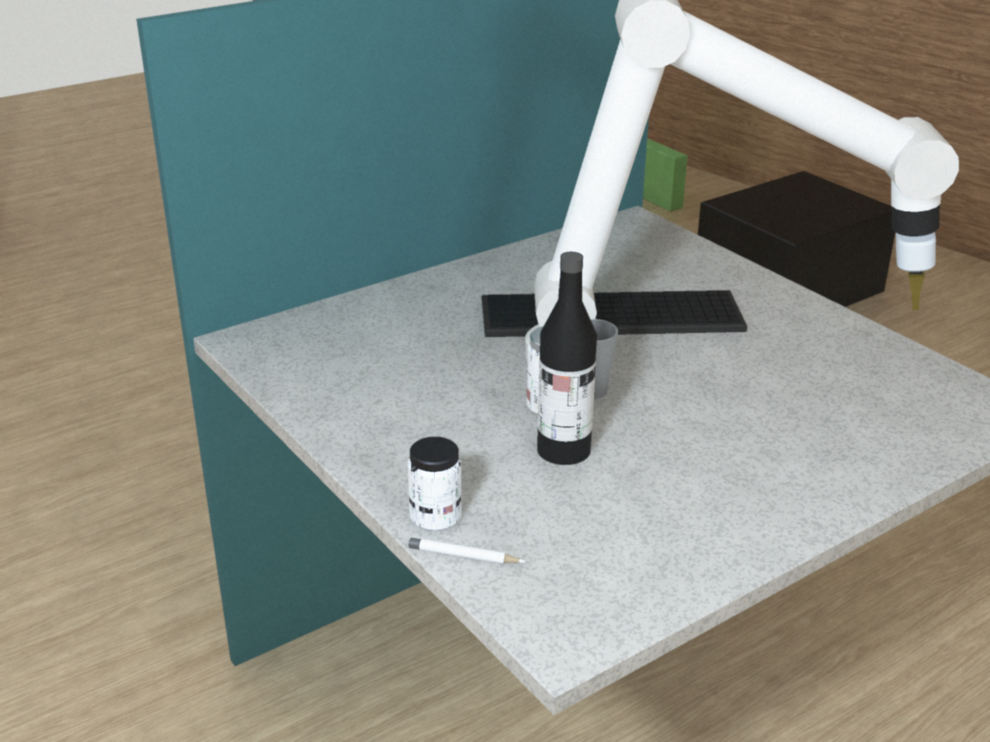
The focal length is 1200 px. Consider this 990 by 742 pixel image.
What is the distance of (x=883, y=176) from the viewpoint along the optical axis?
4068 mm

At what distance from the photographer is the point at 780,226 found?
11.368 feet

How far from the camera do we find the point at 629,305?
2.04 metres

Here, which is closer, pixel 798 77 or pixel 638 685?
pixel 798 77

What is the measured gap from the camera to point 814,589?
2.54 metres

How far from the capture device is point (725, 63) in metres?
1.65

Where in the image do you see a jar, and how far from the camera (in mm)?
(435, 483), 1497 mm

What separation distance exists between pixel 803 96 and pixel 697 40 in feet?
0.57

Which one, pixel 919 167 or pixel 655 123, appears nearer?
pixel 919 167

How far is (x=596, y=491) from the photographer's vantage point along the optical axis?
1.61 meters

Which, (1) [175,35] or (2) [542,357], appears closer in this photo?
(2) [542,357]

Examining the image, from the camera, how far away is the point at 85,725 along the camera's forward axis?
220.8 centimetres

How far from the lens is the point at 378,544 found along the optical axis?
2428 mm

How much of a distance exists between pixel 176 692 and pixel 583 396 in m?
1.14

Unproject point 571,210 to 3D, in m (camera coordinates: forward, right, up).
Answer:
(1.785, 0.113, 0.238)

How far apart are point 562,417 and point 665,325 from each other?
0.43 m

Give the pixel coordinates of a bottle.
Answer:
[567, 372]

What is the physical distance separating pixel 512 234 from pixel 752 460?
2.581 feet

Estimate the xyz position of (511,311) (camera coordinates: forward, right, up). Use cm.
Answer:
(202.6, 2.7, 10.1)
